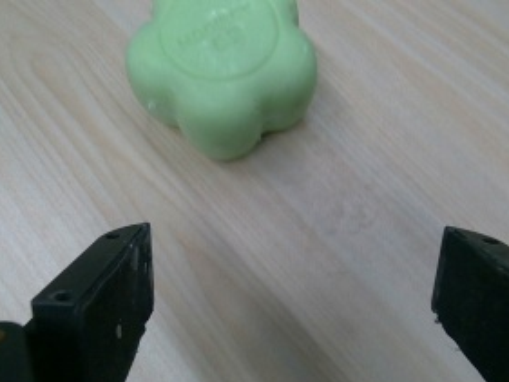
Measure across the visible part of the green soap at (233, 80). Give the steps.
Physical span ~ 6.2 cm
Opposite edges: (129, 80), (316, 80)
Span in the image = 316 - 129 = 187 px
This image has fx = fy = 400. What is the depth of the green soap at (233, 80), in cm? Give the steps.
Depth = focal length * physical span / span in the image = 400 * 6.2 / 187 = 13.3 cm
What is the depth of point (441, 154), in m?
0.155
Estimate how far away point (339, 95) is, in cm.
16.1
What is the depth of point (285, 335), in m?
0.138
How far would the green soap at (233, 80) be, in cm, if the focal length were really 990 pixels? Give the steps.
Depth = focal length * physical span / span in the image = 990 * 6.2 / 187 = 32.8 cm
